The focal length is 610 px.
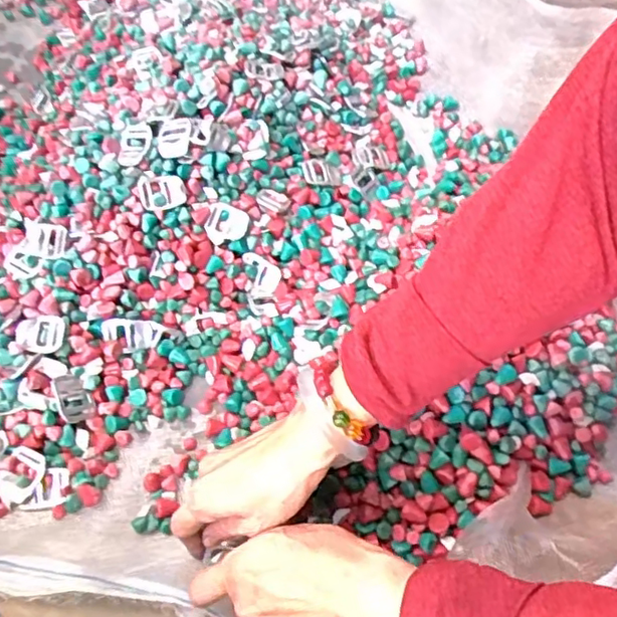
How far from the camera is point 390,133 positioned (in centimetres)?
63.9

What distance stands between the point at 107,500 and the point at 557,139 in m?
0.393

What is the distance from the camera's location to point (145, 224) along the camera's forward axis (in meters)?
0.519

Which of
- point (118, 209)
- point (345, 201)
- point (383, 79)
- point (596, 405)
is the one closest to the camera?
point (596, 405)

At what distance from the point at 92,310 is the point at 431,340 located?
303mm

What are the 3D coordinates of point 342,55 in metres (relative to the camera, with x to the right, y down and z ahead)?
(0.037, -0.276, 0.664)

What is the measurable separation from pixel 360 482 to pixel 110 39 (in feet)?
1.770

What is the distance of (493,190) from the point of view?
29.8 centimetres

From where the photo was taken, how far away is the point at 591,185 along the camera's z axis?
0.279 m

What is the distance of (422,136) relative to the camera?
64.5cm

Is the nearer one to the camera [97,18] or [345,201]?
[345,201]

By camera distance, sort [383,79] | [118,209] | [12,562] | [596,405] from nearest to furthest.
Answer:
[12,562] → [596,405] → [118,209] → [383,79]

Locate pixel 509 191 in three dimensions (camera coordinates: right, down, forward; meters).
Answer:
(0.098, -0.057, 0.295)

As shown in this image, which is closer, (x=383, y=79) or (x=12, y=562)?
(x=12, y=562)

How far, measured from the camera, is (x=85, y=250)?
0.503 m

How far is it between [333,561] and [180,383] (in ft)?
0.718

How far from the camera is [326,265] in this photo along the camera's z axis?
0.536 meters

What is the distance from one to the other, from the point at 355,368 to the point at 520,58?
20.39 inches

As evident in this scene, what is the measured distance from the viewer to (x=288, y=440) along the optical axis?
36.5 cm

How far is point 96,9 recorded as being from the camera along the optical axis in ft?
2.377

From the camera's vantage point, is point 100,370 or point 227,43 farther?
point 227,43

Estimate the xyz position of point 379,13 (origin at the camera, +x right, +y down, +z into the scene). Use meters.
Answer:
(0.086, -0.357, 0.736)

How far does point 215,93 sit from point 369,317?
1.029 ft
